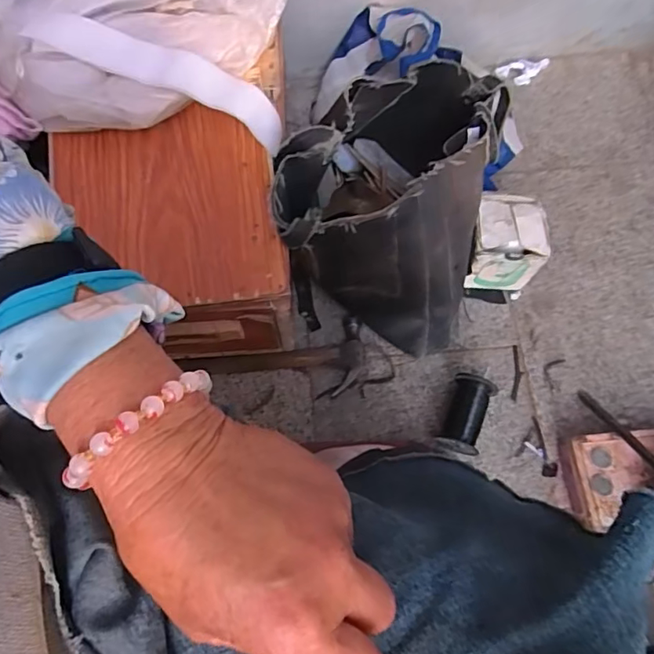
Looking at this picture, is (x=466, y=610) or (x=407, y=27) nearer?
(x=466, y=610)

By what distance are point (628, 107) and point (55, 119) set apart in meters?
0.84

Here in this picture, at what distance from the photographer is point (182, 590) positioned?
174mm

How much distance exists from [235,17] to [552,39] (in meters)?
0.56

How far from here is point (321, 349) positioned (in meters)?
0.71

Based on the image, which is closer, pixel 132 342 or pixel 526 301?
pixel 132 342

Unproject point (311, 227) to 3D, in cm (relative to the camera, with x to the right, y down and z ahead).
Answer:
(-1.5, -9.6, 50.1)

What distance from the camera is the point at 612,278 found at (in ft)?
2.44

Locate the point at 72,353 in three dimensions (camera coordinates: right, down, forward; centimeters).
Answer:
(-9.3, 1.0, 18.8)

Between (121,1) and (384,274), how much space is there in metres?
0.42

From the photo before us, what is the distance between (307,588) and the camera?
174 mm

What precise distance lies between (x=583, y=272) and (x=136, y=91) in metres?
0.63

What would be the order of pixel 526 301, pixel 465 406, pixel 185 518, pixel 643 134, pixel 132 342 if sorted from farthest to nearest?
1. pixel 643 134
2. pixel 526 301
3. pixel 465 406
4. pixel 132 342
5. pixel 185 518

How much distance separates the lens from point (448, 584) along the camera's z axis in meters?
0.23

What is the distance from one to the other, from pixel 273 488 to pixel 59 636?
11.8 centimetres

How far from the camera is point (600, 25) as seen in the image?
817mm

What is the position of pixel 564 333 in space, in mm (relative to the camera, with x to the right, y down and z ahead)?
(332, 9, 721)

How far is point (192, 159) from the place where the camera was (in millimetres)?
580

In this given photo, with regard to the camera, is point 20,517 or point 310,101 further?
point 310,101

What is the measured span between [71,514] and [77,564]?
2.3 cm

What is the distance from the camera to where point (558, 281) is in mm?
747

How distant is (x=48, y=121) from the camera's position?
0.55 metres

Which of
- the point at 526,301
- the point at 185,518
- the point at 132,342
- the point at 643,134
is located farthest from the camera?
the point at 643,134
